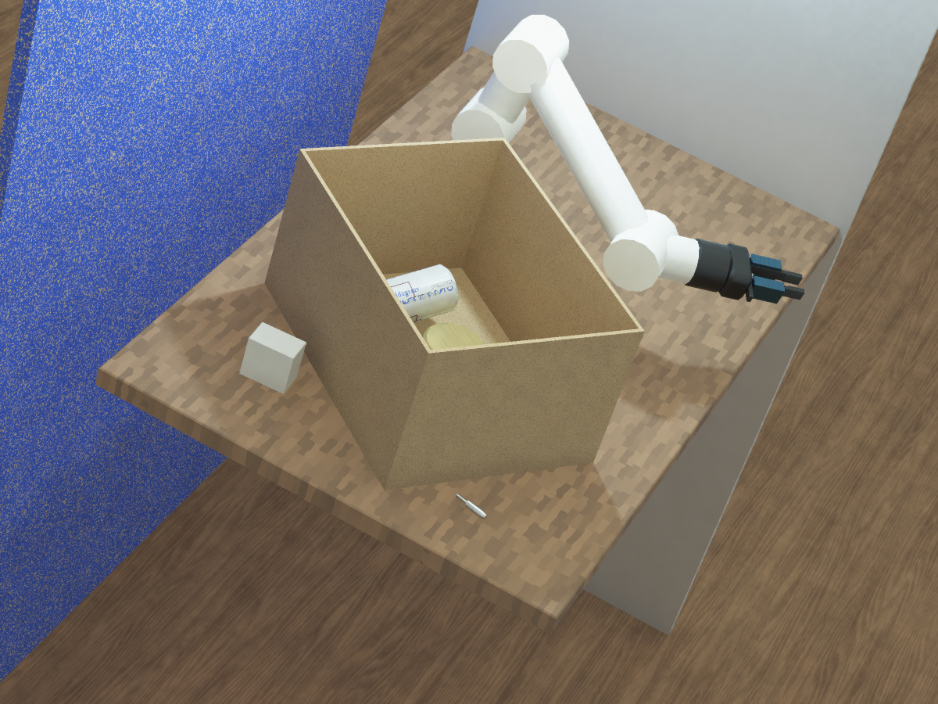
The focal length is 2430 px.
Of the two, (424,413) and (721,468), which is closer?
(424,413)

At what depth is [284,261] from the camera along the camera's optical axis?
10.322 feet

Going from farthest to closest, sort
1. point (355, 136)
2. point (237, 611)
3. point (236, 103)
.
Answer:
point (355, 136) → point (237, 611) → point (236, 103)

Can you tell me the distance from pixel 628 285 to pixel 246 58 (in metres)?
0.659

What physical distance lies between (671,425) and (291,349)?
52.9 centimetres

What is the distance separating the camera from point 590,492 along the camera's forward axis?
3050 mm

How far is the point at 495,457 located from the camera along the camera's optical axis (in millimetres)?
3004

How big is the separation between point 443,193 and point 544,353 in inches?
15.96

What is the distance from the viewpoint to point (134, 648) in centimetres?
386.6

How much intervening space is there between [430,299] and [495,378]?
28.4 centimetres

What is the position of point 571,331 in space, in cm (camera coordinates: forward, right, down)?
(310.3, 13.1, -2.6)

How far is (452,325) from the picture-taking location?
3.179 meters

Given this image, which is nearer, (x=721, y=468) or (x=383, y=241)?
(x=383, y=241)

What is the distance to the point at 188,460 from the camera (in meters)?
4.076

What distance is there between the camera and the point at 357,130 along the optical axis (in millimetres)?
5182

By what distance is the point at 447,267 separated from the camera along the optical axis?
3.332 metres

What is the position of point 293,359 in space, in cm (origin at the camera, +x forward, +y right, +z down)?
(300.7, -21.7, 0.9)
